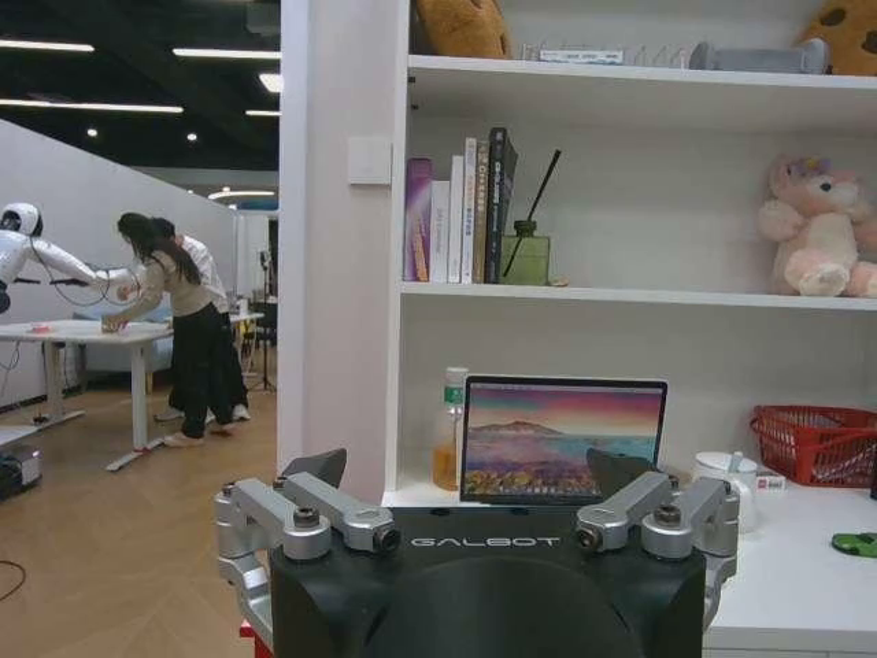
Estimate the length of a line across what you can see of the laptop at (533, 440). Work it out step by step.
True size ≈ 29.8 cm
Edge pixels: (461, 438), (659, 444)
Apparent size = √((659 - 461)² + (444 - 438)²) = 198 px
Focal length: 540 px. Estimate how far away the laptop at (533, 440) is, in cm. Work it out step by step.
Distance = focal length · true size / apparent size = 540 · 29.8 / 198 = 81.3 cm
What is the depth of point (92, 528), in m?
2.306
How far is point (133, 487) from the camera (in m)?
2.737
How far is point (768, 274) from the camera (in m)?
1.100
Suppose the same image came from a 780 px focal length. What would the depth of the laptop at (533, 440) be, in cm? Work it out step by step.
Distance = focal length · true size / apparent size = 780 · 29.8 / 198 = 117.4 cm
